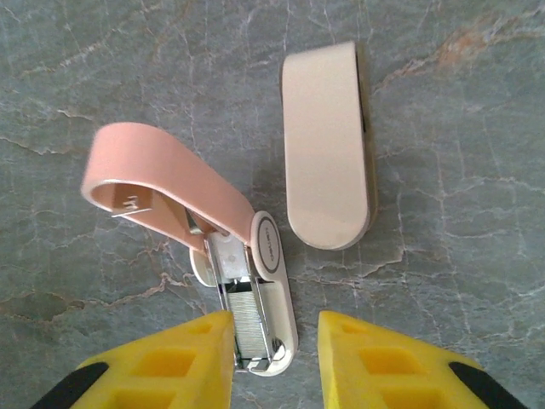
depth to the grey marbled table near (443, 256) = 0.118 m
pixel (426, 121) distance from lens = 0.117 m
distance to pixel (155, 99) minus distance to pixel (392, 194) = 0.030 m
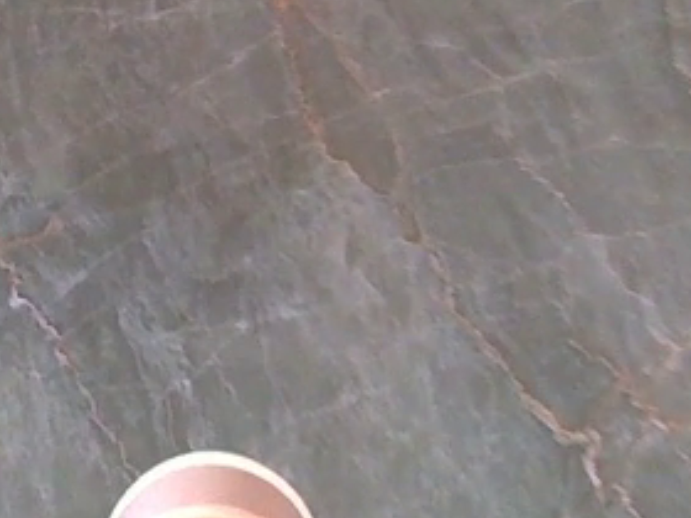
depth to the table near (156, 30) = 0.223 m
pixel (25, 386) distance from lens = 0.190 m
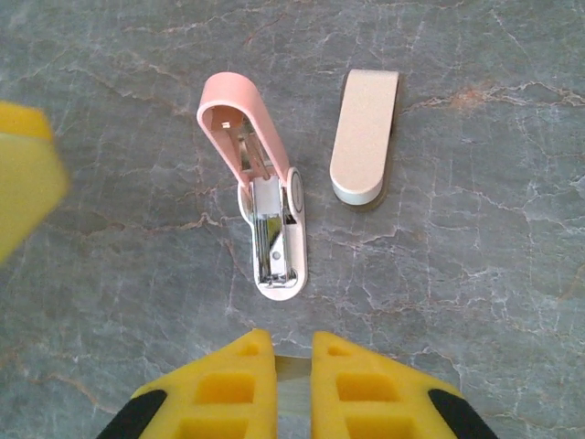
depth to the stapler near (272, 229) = 0.179 m
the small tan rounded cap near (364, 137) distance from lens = 0.148 m
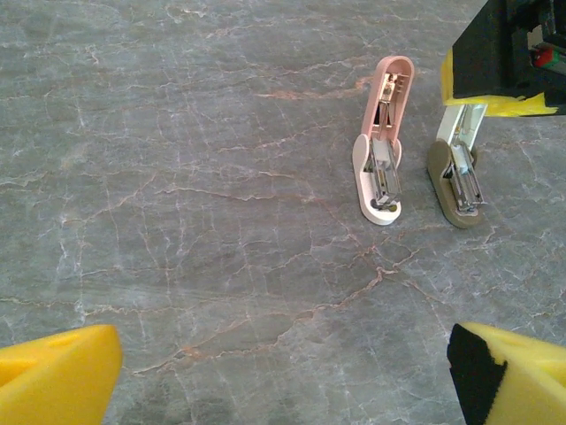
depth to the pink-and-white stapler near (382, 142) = 0.251 m
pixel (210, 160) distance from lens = 0.241 m
